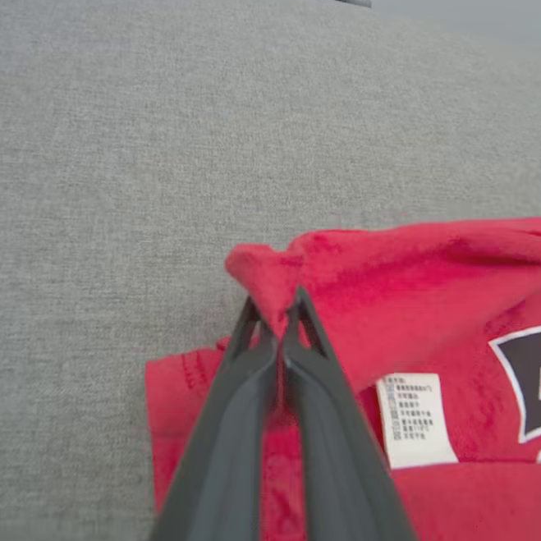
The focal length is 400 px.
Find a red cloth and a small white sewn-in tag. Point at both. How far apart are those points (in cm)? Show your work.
Red cloth: pixel (425, 291), depth ≈ 16.9 cm
Small white sewn-in tag: pixel (407, 391), depth ≈ 15.0 cm
Gap across the image ≈ 3.9 cm
Depth gap = 16.9 - 15.0 = 1.9 cm
Straight-line distance = sqrt(gap across the image^2 + depth gap^2) = sqrt(3.9^2 + 1.9^2) = 4.3 cm
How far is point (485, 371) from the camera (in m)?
0.169
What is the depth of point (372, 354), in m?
0.149
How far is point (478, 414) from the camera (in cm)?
15.8
